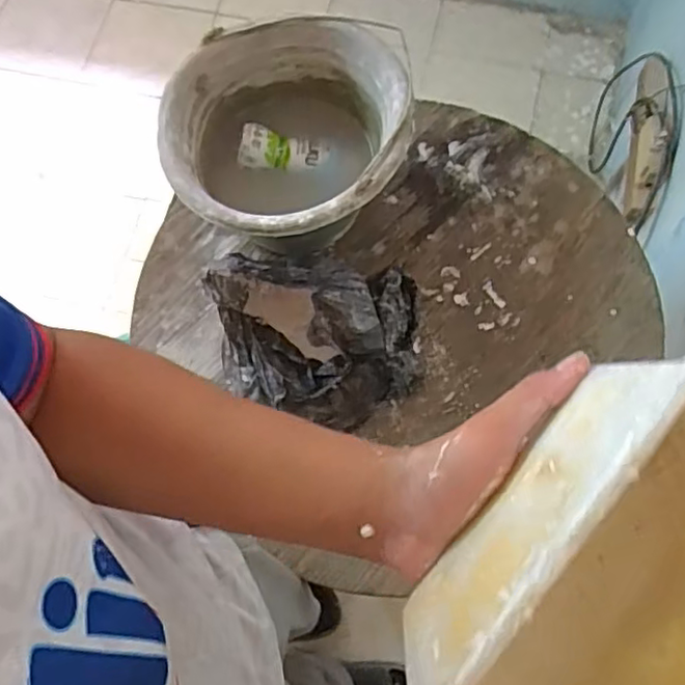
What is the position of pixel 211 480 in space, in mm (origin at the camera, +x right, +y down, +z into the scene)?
(-70, 74, 358)

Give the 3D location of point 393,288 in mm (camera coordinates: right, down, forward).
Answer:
(57, -60, 738)

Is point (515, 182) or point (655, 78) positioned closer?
point (515, 182)

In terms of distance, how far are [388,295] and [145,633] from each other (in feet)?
1.638

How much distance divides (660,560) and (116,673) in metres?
0.260

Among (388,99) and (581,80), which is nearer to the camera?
(388,99)

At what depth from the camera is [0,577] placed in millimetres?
213

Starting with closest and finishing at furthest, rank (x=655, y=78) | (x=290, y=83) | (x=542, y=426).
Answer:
(x=542, y=426)
(x=290, y=83)
(x=655, y=78)

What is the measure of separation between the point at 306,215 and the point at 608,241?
1.267ft

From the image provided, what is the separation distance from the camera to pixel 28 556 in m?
0.228

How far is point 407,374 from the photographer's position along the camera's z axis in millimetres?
692

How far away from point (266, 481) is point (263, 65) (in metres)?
0.538

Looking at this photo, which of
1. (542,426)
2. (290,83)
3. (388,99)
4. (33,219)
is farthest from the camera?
(33,219)

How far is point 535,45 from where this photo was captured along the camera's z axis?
5.848 feet

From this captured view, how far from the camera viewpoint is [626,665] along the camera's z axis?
313 mm

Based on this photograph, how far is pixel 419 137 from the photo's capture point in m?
0.848

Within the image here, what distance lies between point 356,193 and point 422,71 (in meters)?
1.390

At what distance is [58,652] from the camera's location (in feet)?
0.764

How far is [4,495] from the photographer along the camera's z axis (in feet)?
0.754

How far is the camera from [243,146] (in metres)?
0.730

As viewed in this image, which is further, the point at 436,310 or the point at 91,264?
the point at 91,264

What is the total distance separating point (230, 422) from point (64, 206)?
62.07 inches

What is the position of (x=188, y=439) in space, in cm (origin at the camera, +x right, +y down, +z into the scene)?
(-8.2, 5.1, 35.3)
